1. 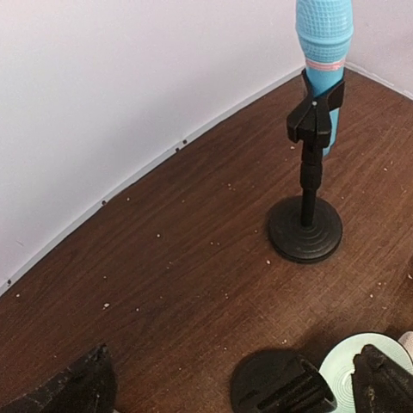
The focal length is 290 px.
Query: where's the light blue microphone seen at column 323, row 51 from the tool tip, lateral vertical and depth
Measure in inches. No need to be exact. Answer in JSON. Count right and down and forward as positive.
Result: {"right_in": 3, "down_in": -5, "forward_in": 6}
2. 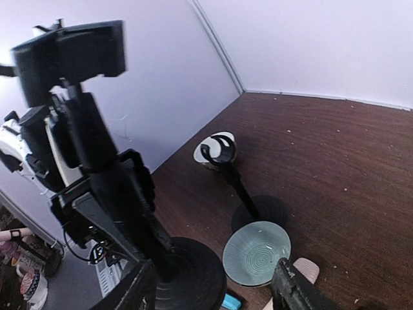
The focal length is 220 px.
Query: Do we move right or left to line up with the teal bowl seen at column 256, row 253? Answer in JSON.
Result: {"estimate": "right"}
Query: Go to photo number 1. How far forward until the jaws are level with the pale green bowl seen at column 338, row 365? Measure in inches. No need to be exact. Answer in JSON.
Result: {"estimate_in": 5}
